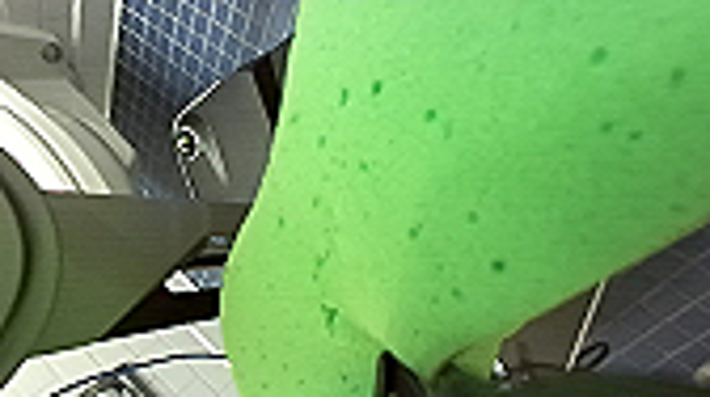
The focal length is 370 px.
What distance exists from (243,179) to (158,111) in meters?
0.678

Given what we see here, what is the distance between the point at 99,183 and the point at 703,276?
0.944m

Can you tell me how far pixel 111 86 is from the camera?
1.138 meters

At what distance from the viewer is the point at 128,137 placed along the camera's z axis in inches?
46.32

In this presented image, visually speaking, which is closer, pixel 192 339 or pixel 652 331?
pixel 652 331

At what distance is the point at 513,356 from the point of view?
0.427 metres

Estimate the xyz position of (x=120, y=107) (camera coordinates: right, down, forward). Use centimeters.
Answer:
(-70.2, -29.5, 114.9)

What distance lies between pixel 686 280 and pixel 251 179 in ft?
2.185

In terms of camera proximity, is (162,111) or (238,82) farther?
(162,111)

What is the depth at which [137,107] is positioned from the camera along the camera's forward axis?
111.1 centimetres

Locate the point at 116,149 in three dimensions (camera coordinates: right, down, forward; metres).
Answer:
(-0.526, -0.119, 0.845)

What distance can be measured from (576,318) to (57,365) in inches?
44.87

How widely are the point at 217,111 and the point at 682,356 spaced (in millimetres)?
827

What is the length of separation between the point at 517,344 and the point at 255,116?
1.458 feet

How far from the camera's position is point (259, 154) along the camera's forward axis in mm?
538

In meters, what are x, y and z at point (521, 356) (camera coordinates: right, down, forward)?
(0.204, 0.179, 0.423)

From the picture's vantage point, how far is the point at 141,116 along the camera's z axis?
1114 mm

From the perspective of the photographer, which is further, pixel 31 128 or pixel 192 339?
pixel 192 339

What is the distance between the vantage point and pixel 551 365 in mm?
415

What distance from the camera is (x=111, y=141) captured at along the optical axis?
2.811 ft

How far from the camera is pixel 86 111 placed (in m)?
0.926
